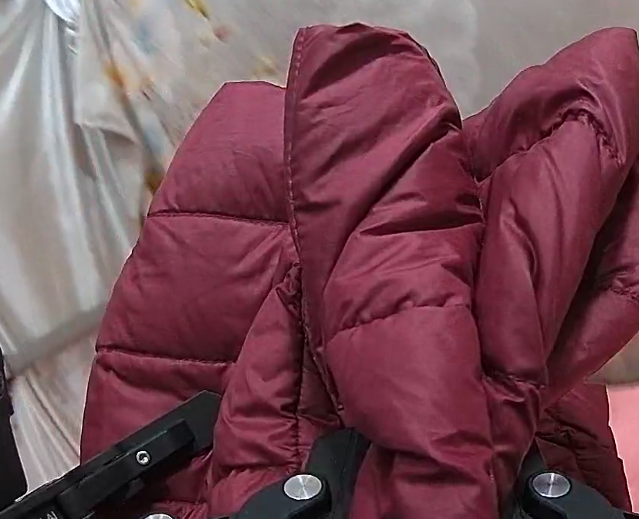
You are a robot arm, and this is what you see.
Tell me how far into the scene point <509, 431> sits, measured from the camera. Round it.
Point <509, 431> sits about 7 cm away.

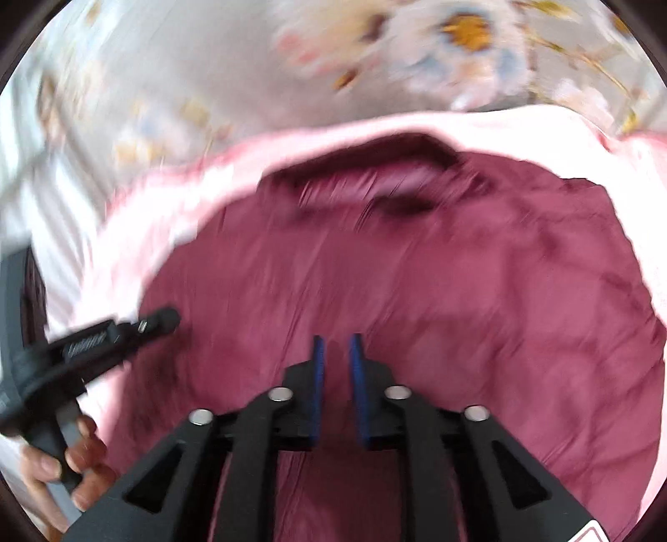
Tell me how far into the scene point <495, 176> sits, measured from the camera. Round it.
Point <495, 176> sits about 20 cm away.

